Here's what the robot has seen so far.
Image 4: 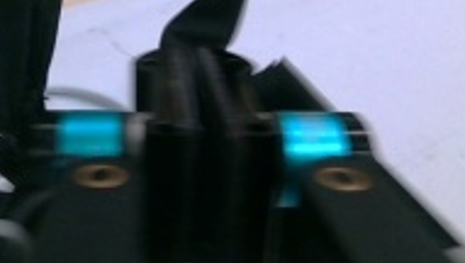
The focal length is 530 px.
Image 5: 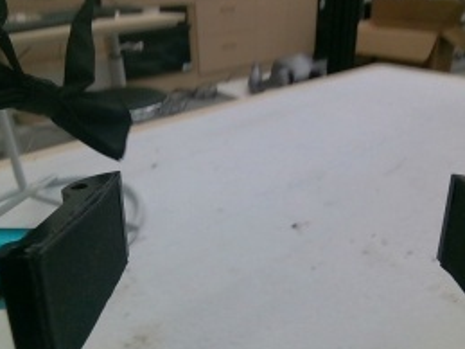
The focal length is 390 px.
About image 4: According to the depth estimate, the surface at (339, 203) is 69 millimeters from the camera.
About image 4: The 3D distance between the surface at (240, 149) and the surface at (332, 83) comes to 274 millimeters.
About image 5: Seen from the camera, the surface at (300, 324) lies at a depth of 190 millimeters.
